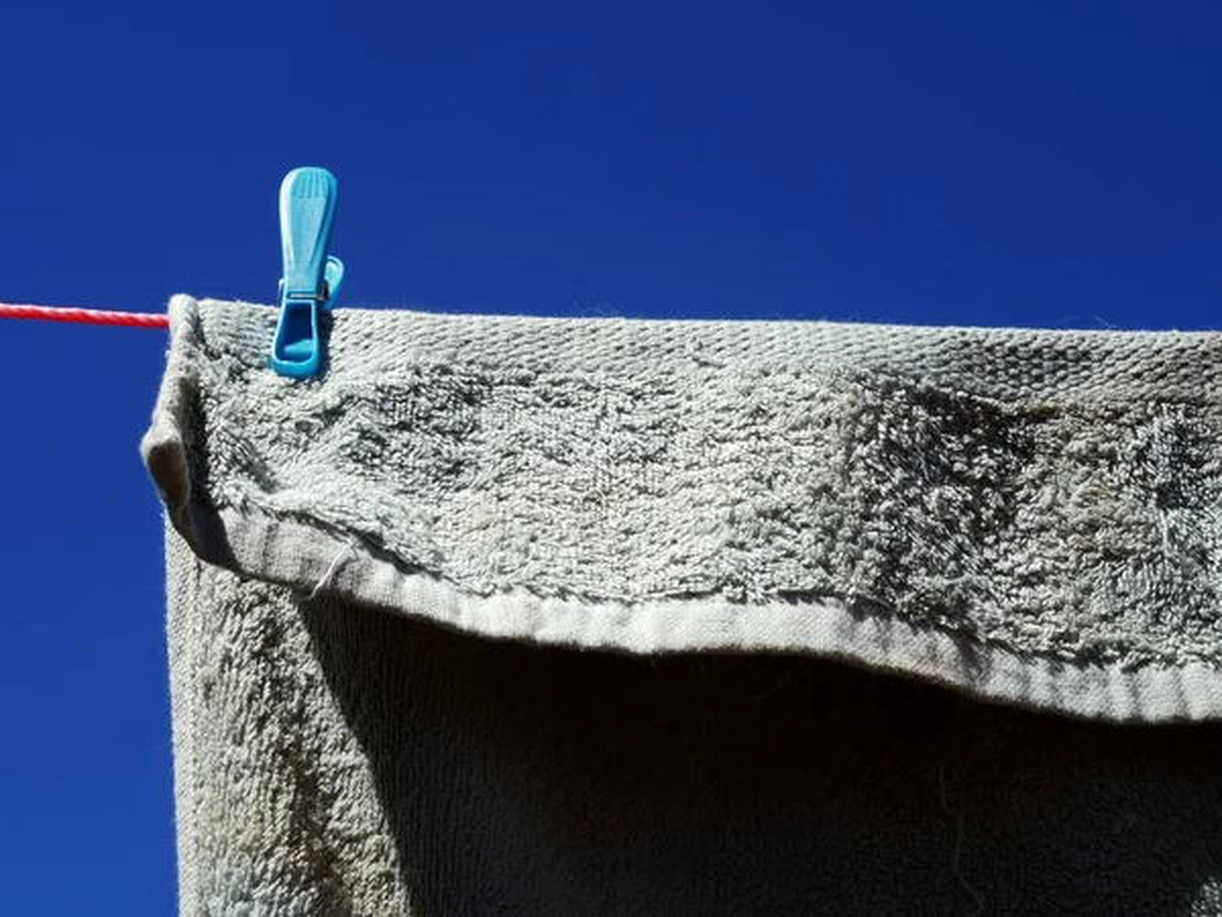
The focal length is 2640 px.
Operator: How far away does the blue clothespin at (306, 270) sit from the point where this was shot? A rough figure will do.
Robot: Roughly 923 millimetres from the viewpoint.
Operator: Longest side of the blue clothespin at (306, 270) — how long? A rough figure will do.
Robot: Around 73 millimetres, longest side.
